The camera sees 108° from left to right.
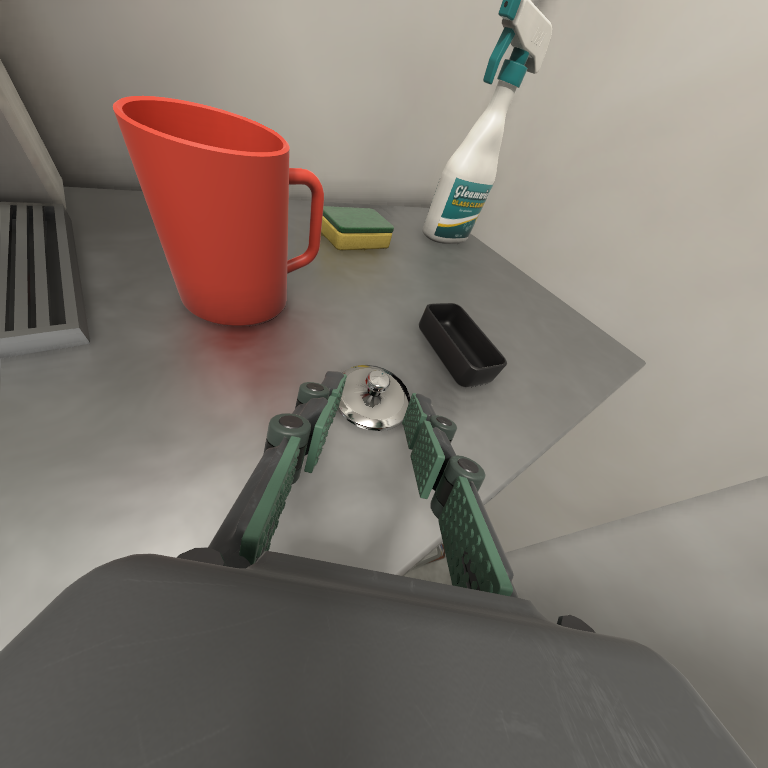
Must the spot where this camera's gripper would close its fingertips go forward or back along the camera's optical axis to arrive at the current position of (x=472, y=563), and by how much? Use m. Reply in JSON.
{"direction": "back", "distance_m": 0.087}

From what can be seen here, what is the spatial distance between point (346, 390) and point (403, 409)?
0.050m

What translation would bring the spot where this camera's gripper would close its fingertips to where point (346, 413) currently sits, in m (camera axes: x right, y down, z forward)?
(-0.024, 0.005, 0.047)

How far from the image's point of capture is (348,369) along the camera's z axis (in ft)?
0.809

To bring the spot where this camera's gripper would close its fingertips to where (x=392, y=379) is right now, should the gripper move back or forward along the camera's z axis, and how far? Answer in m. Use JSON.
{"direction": "forward", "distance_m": 0.081}

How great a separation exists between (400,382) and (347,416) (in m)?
0.063

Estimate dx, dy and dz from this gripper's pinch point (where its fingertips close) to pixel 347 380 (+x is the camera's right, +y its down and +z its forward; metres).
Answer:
(-0.026, -0.021, 0.066)

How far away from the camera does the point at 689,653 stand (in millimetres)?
593

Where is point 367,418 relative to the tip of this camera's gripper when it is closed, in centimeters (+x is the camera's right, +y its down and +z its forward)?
(-0.8, 0.9, 4.8)

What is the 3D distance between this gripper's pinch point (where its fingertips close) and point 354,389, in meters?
0.065

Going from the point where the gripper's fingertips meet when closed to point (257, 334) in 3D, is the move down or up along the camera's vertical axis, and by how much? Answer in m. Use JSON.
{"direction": "up", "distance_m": 0.063}

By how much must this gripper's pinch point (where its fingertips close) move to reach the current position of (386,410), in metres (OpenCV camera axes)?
(0.007, 0.004, 0.057)

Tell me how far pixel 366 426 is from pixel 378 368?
0.063 metres

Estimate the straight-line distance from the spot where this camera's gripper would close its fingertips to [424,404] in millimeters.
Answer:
31

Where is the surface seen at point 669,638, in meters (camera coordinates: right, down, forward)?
(0.636, 0.567, 0.616)

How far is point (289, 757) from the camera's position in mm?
25

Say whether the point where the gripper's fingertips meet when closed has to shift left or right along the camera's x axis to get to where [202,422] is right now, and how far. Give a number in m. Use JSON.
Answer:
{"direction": "left", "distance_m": 0.118}

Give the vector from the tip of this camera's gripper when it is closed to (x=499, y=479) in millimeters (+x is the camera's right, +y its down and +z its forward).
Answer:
(98, 59, 52)

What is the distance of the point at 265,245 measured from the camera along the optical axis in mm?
208

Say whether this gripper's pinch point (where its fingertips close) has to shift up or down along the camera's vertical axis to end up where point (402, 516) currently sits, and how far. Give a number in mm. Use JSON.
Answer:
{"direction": "down", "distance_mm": 70}
